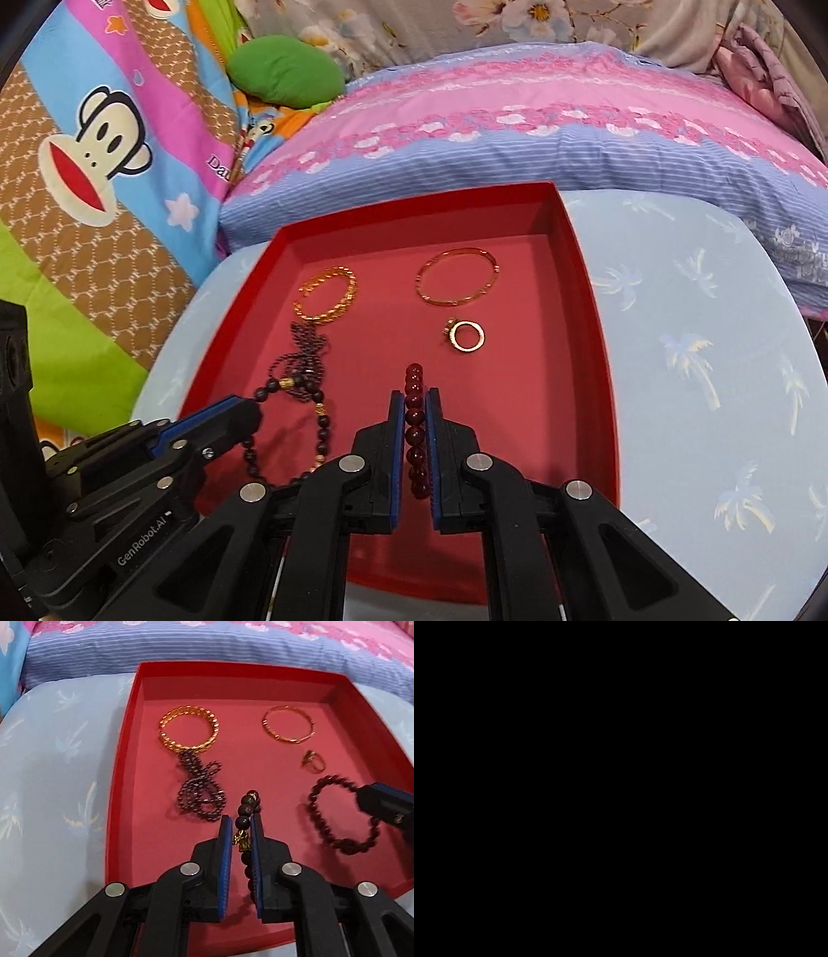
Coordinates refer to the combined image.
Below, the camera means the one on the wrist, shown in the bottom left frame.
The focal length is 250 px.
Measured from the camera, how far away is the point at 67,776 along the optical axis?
0.20m

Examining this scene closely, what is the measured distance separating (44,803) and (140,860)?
100mm

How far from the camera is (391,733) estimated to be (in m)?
0.18

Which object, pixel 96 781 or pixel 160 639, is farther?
pixel 160 639

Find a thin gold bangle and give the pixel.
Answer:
(288, 729)

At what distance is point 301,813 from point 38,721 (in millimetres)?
291

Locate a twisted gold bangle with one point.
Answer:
(189, 734)

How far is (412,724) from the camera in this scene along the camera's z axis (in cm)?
27.7

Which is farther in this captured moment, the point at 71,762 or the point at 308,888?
the point at 71,762

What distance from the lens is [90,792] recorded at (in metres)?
0.19

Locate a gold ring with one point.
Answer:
[314,762]

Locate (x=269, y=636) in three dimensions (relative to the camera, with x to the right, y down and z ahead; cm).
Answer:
(8.9, -22.7, 30.7)

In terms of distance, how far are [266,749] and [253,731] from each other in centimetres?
2.5

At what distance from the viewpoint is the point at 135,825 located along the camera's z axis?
6.94 inches

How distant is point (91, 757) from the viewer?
0.21 metres

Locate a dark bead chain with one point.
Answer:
(198, 792)

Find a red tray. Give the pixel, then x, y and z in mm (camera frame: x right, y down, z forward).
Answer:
(122, 754), at (-59, -22, 162)

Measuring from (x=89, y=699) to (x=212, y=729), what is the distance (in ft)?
0.51

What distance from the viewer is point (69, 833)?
16.8cm

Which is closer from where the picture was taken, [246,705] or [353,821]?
[353,821]

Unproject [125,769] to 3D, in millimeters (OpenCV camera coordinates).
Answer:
(-58, -13, 169)

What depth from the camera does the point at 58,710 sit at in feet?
0.78
